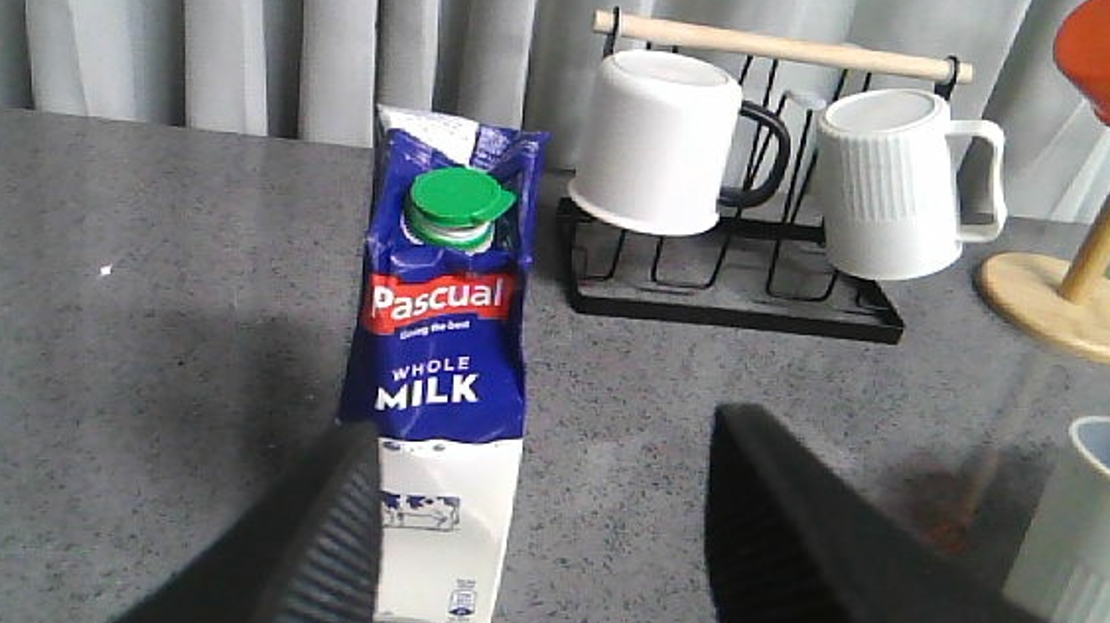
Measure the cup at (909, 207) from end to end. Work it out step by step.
Real span: about 11.6 cm
Endpoints: (909, 89), (909, 276)
Span in the image = 276 - 89 = 187 px
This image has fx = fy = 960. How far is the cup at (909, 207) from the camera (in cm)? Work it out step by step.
Depth = focal length * real span / span in the image = 960 * 11.6 / 187 = 59.6 cm
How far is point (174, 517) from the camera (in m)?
0.427
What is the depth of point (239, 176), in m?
0.691
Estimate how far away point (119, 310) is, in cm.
54.2
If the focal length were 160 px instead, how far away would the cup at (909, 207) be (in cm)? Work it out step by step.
Depth = focal length * real span / span in the image = 160 * 11.6 / 187 = 9.9 cm
